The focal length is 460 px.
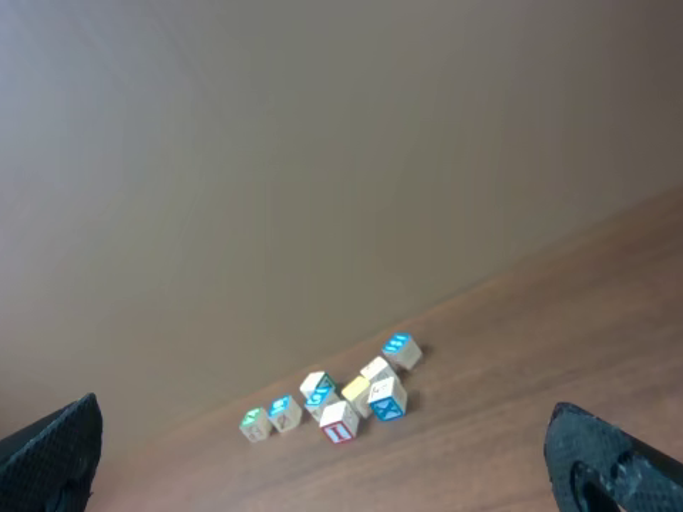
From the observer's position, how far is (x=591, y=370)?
39.9 cm

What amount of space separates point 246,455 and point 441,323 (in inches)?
12.14

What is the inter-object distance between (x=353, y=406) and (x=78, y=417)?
0.461 metres

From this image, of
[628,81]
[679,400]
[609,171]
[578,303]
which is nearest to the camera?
[679,400]

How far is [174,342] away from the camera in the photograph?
2.452ft

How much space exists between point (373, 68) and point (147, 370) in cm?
60.5

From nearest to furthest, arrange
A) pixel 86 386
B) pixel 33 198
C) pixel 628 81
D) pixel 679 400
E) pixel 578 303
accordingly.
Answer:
1. pixel 679 400
2. pixel 578 303
3. pixel 628 81
4. pixel 33 198
5. pixel 86 386

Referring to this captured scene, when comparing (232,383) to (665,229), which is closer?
(665,229)

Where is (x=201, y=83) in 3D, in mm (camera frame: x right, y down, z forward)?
(-179, -221, 581)

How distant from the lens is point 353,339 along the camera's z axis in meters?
0.700

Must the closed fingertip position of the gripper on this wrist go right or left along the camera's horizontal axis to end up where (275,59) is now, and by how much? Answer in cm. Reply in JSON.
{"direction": "left", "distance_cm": 7.7}

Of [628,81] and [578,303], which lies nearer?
[578,303]

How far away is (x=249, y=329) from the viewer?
71.9 centimetres

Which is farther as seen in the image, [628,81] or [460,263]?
[460,263]

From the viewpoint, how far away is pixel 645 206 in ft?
1.828

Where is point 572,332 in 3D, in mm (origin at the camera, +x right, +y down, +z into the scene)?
(221, 73, 449)

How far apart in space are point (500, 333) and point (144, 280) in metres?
0.523

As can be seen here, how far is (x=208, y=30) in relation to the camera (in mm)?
554

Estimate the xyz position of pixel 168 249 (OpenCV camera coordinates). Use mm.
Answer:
(-260, -10, 683)

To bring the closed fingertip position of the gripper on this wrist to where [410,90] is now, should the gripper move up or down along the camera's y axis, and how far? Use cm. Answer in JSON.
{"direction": "up", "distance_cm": 23.3}

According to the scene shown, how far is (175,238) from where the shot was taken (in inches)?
26.54

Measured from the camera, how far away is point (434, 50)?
534 millimetres

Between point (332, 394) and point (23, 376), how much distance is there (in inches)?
25.04

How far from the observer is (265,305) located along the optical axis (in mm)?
698

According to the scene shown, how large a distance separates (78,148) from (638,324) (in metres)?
0.702

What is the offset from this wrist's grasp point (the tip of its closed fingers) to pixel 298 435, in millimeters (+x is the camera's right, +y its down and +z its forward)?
(-50, 188, 474)

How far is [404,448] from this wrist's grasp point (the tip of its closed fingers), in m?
0.386
